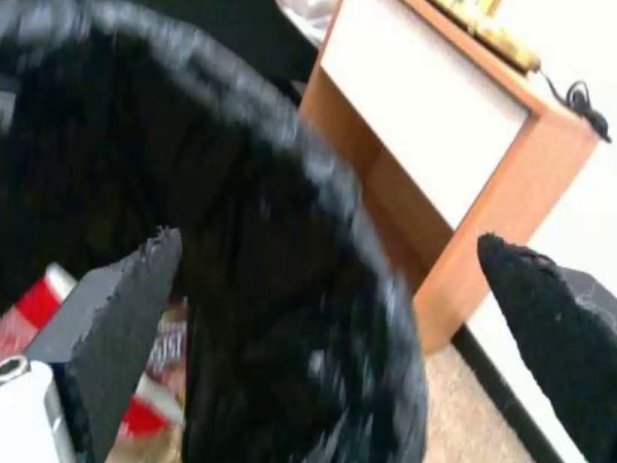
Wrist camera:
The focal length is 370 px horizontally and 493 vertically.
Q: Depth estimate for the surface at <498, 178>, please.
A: 498 millimeters
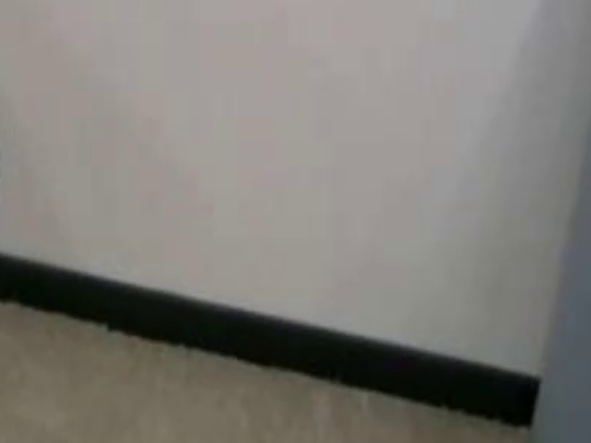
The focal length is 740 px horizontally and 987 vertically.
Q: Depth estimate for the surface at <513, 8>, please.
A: 803 millimeters
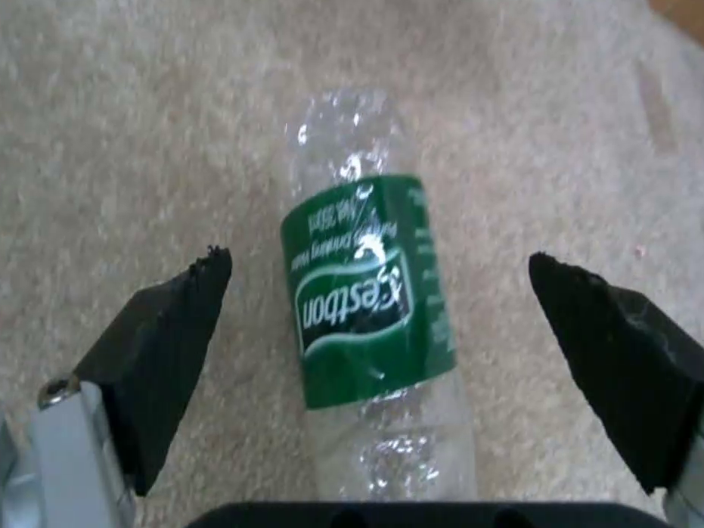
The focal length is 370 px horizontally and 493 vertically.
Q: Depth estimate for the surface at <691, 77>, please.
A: 445 millimeters
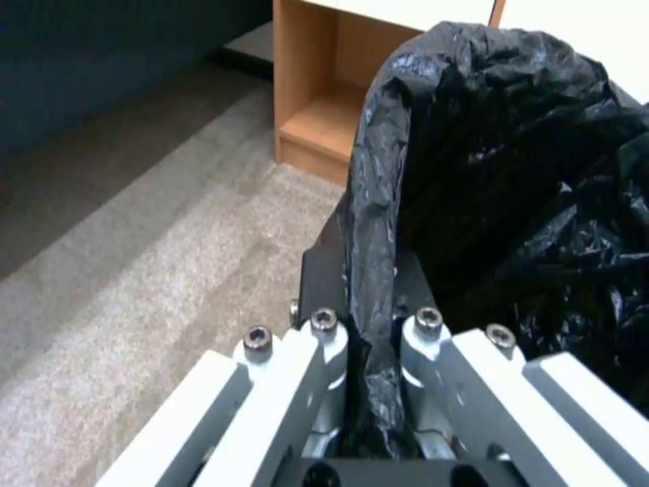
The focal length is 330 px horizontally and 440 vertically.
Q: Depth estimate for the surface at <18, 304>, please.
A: 492 millimeters
